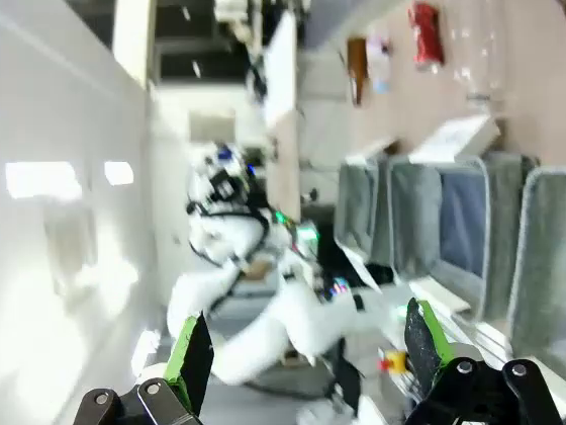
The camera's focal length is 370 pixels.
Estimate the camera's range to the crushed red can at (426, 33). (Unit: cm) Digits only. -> 59.2
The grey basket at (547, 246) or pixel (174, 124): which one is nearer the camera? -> grey basket at (547, 246)
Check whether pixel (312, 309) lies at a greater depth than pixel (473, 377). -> Yes.
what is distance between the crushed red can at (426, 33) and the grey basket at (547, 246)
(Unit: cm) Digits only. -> 44.6
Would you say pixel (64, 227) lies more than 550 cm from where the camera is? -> No.
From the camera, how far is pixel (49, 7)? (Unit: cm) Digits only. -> 215.6
